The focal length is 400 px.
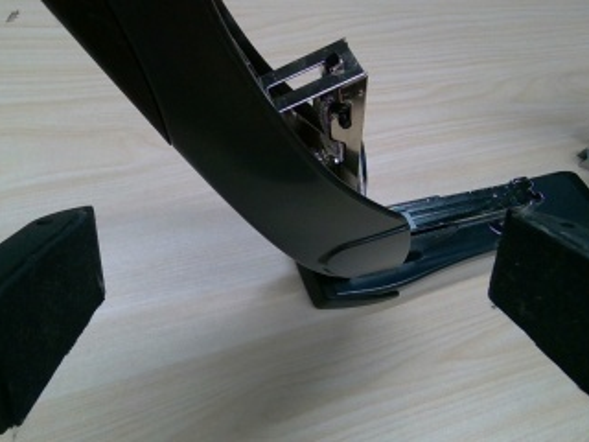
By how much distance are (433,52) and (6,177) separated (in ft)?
1.190

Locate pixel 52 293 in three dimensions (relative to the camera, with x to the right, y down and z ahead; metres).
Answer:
(-0.044, 0.013, 0.070)

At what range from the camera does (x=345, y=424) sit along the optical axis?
7.67 inches

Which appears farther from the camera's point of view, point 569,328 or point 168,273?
point 168,273

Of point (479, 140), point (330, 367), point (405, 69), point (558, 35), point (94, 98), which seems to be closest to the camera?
point (330, 367)

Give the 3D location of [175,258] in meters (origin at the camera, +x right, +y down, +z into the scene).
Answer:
(-0.066, 0.021, 0.217)

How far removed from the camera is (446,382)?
0.717ft

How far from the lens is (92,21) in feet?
0.173

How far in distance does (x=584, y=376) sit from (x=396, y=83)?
30.6cm

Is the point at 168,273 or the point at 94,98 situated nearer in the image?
the point at 168,273

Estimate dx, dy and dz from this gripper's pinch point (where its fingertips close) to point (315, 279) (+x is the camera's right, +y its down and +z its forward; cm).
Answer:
(0.9, 3.0, 10.8)

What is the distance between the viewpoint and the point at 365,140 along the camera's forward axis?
11.78 inches

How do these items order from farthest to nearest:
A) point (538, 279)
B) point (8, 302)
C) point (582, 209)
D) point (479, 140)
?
point (479, 140) > point (582, 209) > point (538, 279) > point (8, 302)

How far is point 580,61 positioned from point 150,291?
1.584 feet

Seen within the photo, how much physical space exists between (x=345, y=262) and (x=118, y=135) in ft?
0.570

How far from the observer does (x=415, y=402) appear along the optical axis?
20.9 centimetres

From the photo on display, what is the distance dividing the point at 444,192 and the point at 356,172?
0.178 metres

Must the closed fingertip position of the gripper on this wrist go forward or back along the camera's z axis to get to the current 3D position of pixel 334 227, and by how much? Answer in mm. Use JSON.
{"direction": "forward", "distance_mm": 20}

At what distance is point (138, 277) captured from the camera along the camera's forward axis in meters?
0.207

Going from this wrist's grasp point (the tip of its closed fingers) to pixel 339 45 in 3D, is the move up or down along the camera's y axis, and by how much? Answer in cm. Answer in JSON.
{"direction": "up", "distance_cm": 4.5}

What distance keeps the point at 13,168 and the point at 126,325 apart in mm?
118

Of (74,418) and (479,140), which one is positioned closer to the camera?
(74,418)

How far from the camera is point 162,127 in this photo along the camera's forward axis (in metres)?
0.074

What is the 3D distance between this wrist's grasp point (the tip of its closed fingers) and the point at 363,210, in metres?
0.026

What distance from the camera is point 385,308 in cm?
23.2

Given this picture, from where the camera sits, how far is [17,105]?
24.3 centimetres

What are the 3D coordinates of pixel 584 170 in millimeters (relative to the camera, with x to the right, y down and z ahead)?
(237, -42, 341)
